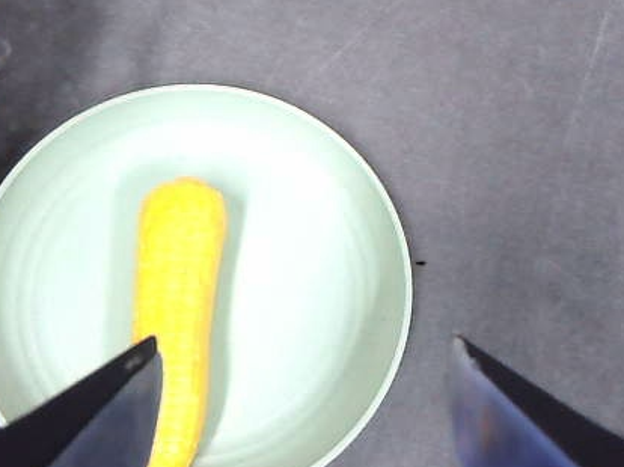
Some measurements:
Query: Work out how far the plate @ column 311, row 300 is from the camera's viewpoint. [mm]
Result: About 335 mm
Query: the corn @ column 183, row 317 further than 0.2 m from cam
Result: Yep
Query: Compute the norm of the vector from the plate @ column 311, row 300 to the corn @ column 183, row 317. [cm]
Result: About 7.1 cm
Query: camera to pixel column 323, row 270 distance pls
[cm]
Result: About 33.9 cm
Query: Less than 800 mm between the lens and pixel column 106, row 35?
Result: Yep
